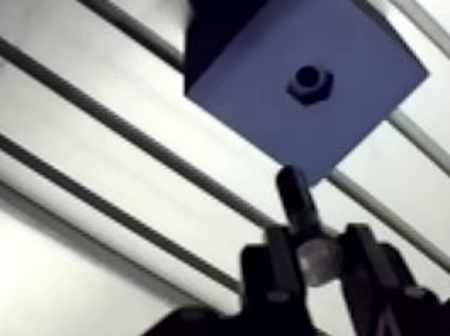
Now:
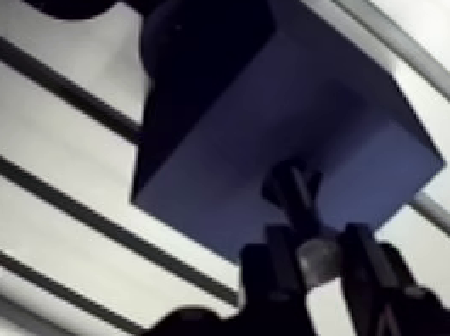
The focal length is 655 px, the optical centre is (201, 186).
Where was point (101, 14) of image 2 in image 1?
out of view
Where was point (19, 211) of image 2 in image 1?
[69, 126]
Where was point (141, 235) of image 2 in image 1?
[175, 150]
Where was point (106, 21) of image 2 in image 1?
out of view
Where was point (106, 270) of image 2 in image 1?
[140, 182]
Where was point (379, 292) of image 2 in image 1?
on the gripper
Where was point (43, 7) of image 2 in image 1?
out of view
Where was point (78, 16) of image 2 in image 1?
out of view
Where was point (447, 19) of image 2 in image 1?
out of view
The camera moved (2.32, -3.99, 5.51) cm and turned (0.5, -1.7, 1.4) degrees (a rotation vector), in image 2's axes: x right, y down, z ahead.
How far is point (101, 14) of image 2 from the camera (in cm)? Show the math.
In image 1: out of view, so can't triangulate
Depth ~ 23.7 cm
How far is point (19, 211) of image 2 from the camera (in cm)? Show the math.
In image 1: (69, 126)
Lens distortion: too large to triangulate
Depth ~ 29.9 cm
